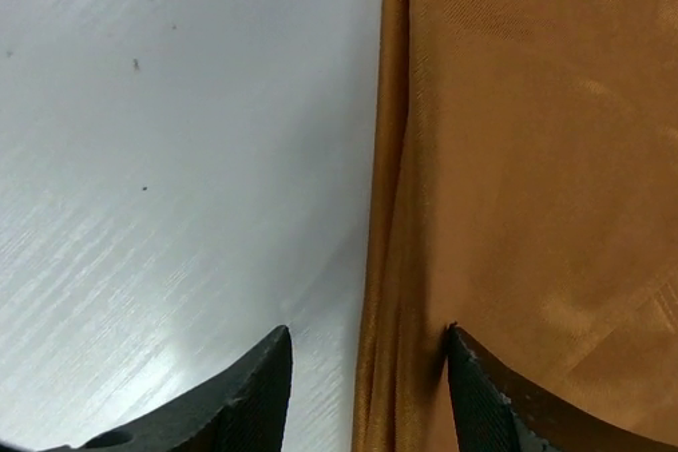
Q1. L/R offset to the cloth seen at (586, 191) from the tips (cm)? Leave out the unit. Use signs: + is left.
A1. -6.6

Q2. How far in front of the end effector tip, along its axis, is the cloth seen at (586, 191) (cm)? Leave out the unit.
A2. 3.3

